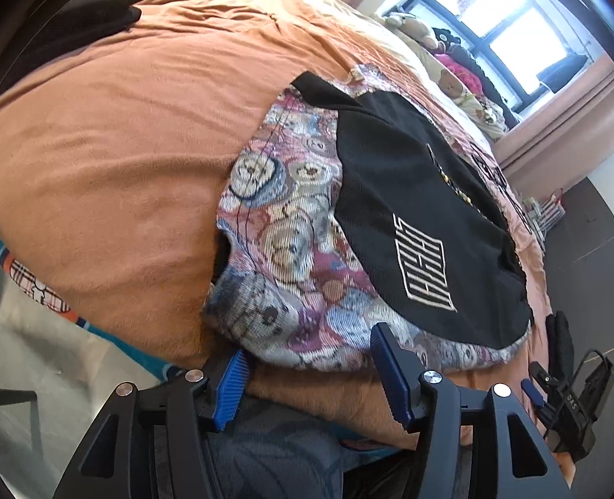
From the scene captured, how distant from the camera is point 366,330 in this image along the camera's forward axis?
5.18 inches

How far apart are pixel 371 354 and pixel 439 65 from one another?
70.44 inches

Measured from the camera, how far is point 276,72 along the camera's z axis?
269 millimetres

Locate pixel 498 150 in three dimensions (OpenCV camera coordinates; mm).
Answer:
(1297, -700, 1254)

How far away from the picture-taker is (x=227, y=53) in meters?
0.249

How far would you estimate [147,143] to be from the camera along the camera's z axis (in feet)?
0.420

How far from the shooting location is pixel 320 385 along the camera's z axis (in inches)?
4.59

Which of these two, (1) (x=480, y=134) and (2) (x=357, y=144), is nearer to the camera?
(2) (x=357, y=144)

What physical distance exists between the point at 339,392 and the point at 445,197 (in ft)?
0.917

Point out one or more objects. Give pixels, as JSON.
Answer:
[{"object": "orange bedspread", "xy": [105, 141]}]

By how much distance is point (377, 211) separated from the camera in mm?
196

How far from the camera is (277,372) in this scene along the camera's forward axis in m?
0.111

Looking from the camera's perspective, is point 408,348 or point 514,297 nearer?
point 408,348

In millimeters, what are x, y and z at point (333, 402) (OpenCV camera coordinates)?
(14, 82, 117)

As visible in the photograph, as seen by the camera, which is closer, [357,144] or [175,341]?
[175,341]

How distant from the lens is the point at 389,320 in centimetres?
14.4

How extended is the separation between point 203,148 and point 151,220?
65 mm

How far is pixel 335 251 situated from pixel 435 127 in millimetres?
491
